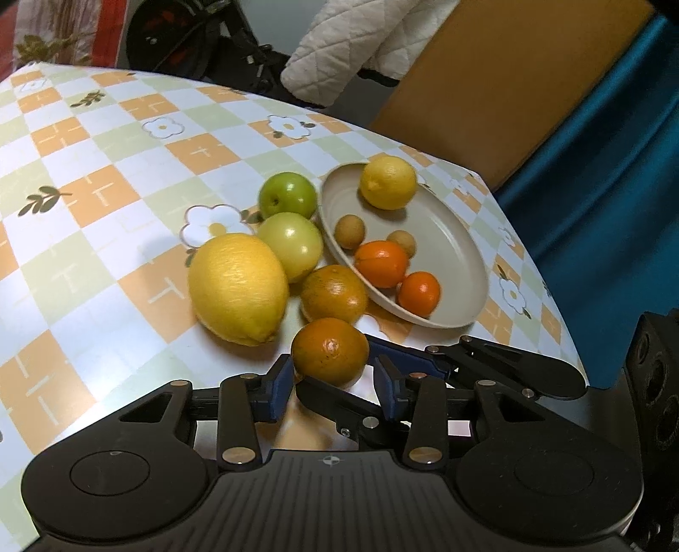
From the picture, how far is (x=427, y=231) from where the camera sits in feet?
1.12

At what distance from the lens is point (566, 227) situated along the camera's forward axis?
0.53m

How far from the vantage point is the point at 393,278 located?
0.797 feet

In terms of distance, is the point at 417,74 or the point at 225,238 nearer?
the point at 225,238

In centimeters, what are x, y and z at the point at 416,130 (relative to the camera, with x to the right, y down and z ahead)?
(18.0, -33.7, 60.4)

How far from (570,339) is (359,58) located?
74.4 centimetres

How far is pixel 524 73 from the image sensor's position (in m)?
0.43

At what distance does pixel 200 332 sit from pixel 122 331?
0.162 ft

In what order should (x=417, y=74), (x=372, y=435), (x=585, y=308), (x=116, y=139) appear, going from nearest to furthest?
(x=372, y=435) < (x=116, y=139) < (x=585, y=308) < (x=417, y=74)

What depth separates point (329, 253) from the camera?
259 mm

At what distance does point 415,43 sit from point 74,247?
0.81 metres

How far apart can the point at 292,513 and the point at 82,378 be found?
0.15 m

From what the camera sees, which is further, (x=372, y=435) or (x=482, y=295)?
(x=482, y=295)

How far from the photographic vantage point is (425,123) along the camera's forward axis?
58.7cm

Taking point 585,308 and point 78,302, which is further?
point 585,308

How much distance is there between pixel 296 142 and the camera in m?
0.34

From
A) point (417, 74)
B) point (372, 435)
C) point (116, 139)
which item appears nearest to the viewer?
point (372, 435)

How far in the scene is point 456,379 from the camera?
0.546 ft

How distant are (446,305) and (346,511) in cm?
26.4

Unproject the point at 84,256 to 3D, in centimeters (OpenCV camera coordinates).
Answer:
(-16.5, -2.1, 16.3)

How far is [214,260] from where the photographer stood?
15.4 cm

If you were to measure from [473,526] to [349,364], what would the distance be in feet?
0.38

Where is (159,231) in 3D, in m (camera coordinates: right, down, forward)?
(-0.124, -0.040, 0.201)
